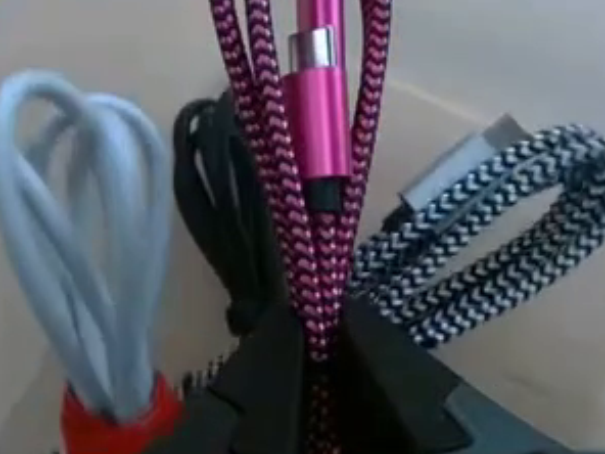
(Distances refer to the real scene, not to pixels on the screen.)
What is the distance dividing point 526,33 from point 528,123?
0.076ft

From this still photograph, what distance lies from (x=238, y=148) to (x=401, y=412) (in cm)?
7.4

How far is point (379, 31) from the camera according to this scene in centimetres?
10.4

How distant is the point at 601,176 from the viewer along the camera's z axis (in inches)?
4.33

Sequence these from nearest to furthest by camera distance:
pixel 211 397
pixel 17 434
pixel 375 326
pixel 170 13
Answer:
pixel 211 397 → pixel 375 326 → pixel 17 434 → pixel 170 13

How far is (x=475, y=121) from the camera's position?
0.510 feet

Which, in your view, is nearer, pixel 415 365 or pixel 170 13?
pixel 415 365

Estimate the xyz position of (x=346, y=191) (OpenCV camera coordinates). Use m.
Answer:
(0.006, -0.005, 0.101)

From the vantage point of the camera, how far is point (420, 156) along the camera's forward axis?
0.154 metres

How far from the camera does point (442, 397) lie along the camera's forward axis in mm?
72

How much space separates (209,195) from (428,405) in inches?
2.88

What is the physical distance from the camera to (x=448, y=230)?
106mm

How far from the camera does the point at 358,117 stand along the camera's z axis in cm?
10.5

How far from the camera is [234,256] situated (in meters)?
0.127

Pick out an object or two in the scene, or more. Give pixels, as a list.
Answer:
- black cable (213, 183)
- grey braided cable (516, 215)
- red tie (117, 436)
- dark red braided USB-C cable (299, 31)

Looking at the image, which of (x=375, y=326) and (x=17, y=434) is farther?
(x=17, y=434)

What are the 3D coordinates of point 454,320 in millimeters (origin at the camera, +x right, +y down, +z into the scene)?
(24, 15, 110)
